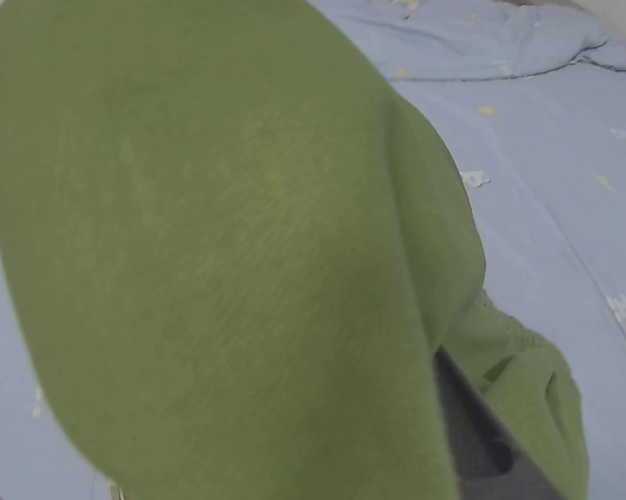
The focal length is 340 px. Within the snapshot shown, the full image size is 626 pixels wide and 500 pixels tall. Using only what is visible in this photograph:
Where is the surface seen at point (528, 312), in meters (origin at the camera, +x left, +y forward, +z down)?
(-0.218, 0.306, 0.074)

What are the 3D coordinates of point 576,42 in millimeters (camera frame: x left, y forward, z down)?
(-698, 602, -541)

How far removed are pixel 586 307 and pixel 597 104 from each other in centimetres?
54.6

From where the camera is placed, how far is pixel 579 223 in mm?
359

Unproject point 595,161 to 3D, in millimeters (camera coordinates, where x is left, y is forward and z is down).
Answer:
(-470, 421, -131)

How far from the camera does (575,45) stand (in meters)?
0.603

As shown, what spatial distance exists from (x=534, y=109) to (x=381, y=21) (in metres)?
0.375

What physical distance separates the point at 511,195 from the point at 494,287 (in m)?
0.150

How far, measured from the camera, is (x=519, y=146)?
0.448 m

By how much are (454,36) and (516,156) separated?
1.151 feet

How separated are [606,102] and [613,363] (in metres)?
0.636

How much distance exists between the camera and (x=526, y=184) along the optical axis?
0.402 meters

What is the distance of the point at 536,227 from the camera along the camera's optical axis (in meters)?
0.362

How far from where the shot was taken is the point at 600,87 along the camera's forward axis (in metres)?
0.562

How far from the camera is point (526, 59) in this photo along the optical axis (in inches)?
22.49

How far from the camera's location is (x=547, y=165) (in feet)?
1.380

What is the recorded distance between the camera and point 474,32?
589 mm
